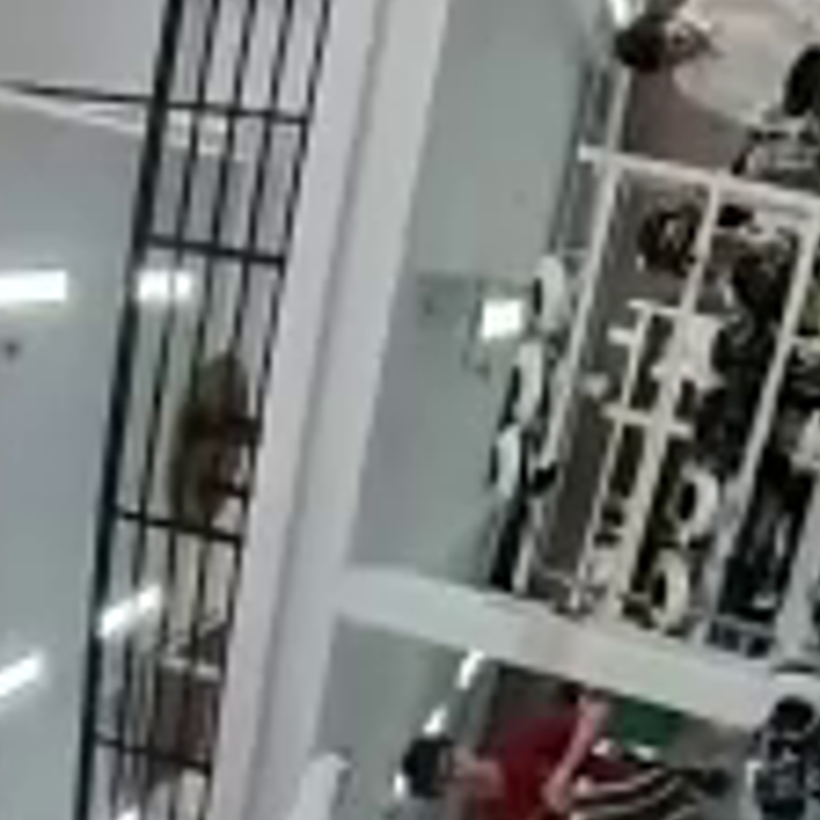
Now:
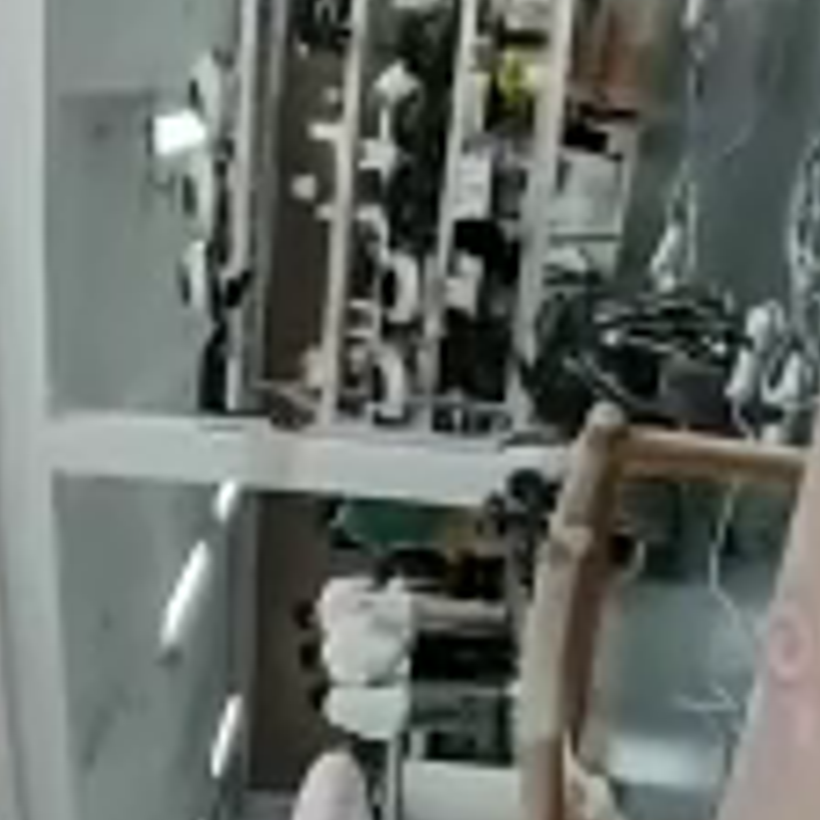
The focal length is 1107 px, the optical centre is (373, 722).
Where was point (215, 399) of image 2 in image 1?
[504, 577]
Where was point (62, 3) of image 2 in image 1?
[427, 186]
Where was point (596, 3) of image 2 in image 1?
out of view
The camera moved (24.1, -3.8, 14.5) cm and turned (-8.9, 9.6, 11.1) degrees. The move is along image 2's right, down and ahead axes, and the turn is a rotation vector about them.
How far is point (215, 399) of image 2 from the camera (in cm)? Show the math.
Same point in image 1: (504, 577)
Lens distortion: too large to triangulate
Depth by eye ≈ 450.8 cm
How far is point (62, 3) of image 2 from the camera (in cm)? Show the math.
Same point in image 1: (427, 186)
Lens distortion: too large to triangulate
Depth by eye ≈ 377.5 cm
